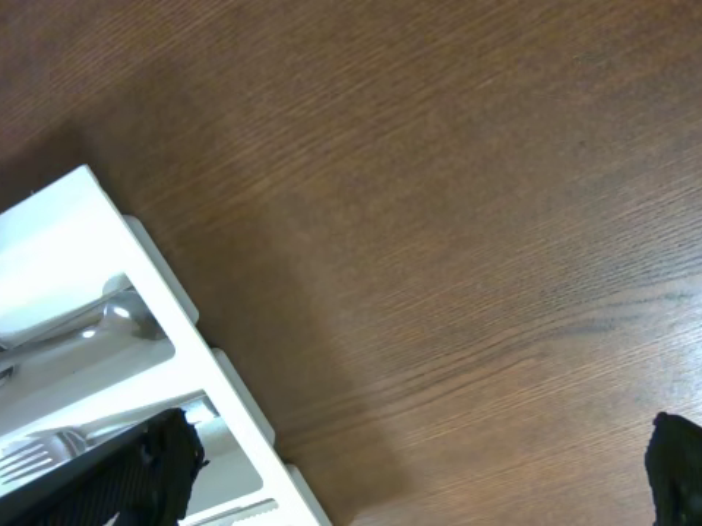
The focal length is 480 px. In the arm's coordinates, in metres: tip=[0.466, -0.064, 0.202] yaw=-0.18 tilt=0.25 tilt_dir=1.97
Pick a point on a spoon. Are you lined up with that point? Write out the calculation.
Spoon: pixel (126, 319)
Spot straight below the gripper: (468, 244)
Offset right in the picture ≈ -0.247 m
Offset up in the picture ≈ -0.062 m
Picture right, in the arm's axes = (cos(yaw), sin(yaw)) = (cos(-0.18), sin(-0.18)) = (0.984, -0.179)
Picture up, in the arm's axes = (-sin(yaw), cos(yaw)) = (0.179, 0.984)
Move = offset right · picture right + offset up · picture up = -0.247 · (0.984, -0.179) + (-0.062) · (0.179, 0.984) = (-0.254, -0.017) m
Target = tip + move = (0.466, -0.064) + (-0.254, -0.017) = (0.212, -0.081) m
Length of the move = √((-0.254)² + (-0.017)²) = 0.255 m
Lined up (within 0.02 m)? 0.255 ≥ 0.02, so no
